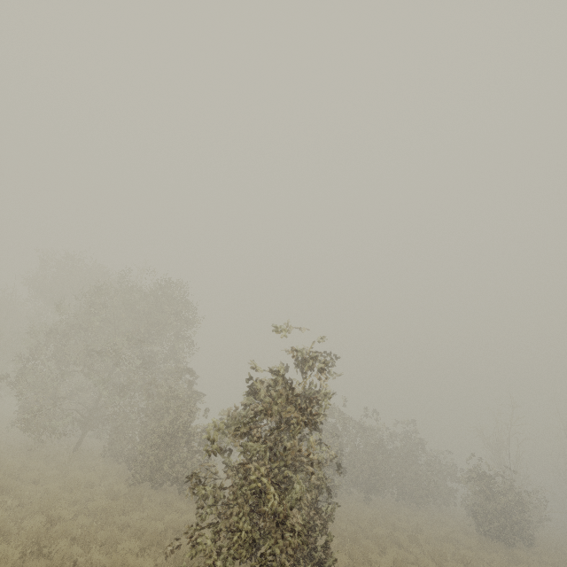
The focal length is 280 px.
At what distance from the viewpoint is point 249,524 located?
210 inches

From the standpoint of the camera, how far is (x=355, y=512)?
16.5 m

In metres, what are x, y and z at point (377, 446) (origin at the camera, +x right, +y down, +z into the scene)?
(7.77, 13.47, 23.36)

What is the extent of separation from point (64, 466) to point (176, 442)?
18.3ft

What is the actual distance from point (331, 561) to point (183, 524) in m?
5.52

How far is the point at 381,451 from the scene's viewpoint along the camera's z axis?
85.8 ft

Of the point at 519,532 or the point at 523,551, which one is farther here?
the point at 519,532

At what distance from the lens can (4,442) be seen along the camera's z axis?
1723 centimetres

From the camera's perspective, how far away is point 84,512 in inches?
386

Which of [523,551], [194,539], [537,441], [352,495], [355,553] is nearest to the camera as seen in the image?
[194,539]

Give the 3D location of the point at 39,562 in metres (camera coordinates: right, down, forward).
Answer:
(-5.37, 6.13, 6.23)

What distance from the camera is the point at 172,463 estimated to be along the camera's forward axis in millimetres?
13250

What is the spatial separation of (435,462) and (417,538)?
45.8 ft

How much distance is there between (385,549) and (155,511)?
978 cm

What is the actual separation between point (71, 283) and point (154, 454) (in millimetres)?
22288

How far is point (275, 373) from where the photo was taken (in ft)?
20.3

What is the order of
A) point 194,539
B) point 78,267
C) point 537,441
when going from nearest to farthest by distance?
1. point 194,539
2. point 78,267
3. point 537,441

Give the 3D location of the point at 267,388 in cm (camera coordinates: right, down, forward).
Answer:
(-35, 237, 639)

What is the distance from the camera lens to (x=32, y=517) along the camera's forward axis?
8328 millimetres

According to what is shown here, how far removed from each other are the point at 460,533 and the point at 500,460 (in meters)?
12.2

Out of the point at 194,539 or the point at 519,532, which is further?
the point at 519,532

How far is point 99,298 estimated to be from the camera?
58.9 feet
